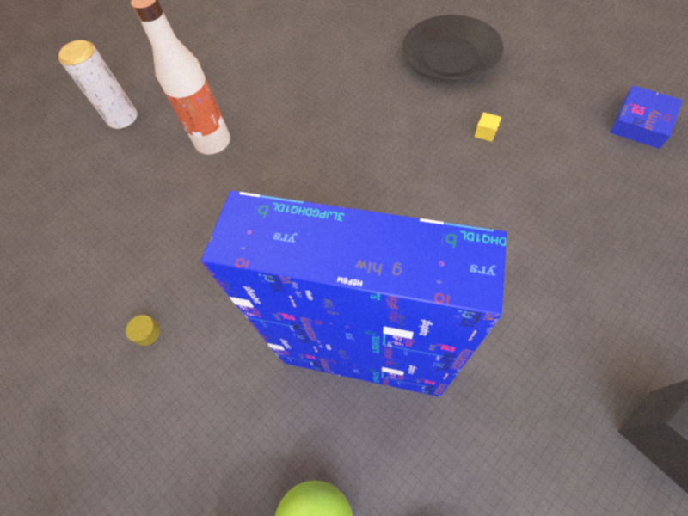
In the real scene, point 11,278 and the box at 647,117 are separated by 94.8 cm, point to point.
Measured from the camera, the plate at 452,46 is 75.6 cm away.
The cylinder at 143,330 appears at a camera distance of 52.8 cm.
